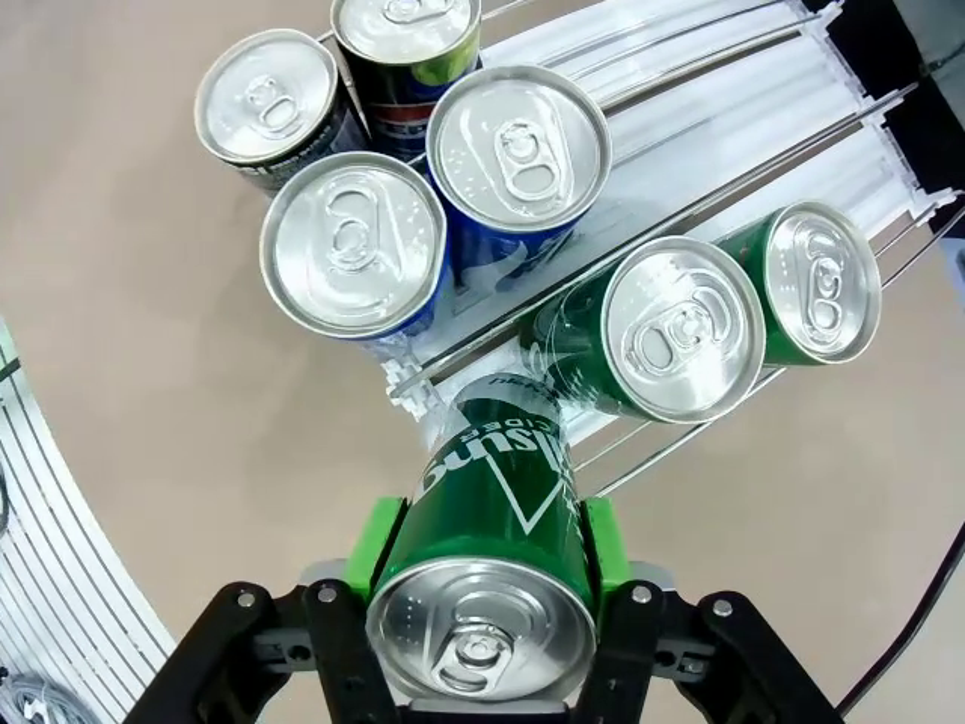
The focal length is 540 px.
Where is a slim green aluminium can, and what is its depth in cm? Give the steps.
Location: (658, 338)
Edge pixels: (608, 271), (698, 421)
Span in pixels = √((698 - 608)² + (421 - 271)²) = 175 px
Physical span ≈ 4.9 cm
Depth = focal length × physical span / span in pixels = 540 × 4.9 / 175 = 15.1 cm
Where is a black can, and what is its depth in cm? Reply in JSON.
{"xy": [276, 112], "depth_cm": 15.5}
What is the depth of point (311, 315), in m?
0.143
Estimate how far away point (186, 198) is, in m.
0.277
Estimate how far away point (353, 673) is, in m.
0.083
